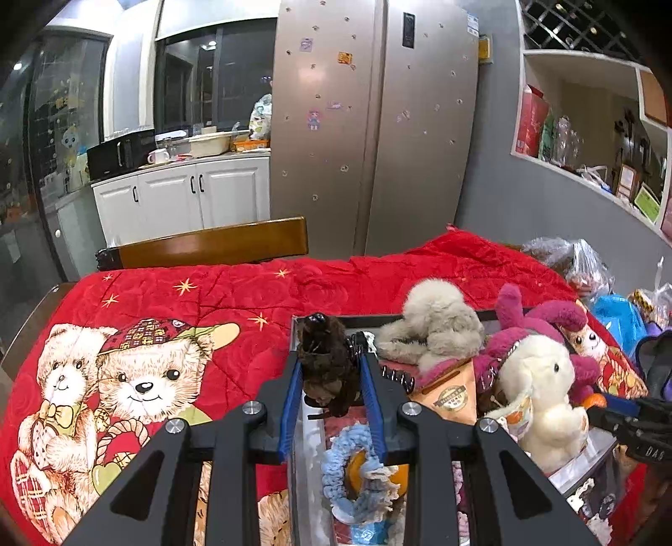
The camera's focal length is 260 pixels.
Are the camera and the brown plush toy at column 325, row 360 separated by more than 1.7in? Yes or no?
yes
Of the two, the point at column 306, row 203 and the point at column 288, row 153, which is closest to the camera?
point at column 288, row 153
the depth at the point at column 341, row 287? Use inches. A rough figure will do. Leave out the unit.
13
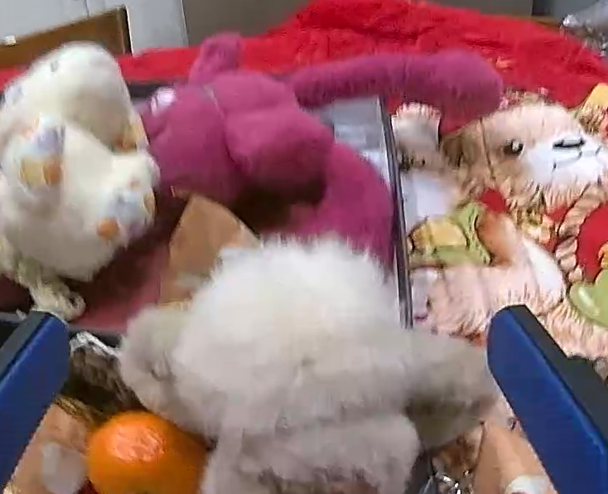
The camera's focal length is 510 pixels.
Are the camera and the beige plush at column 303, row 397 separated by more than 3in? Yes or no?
yes
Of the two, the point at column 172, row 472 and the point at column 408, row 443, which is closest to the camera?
point at column 408, row 443
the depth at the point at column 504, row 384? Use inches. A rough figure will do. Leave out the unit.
4
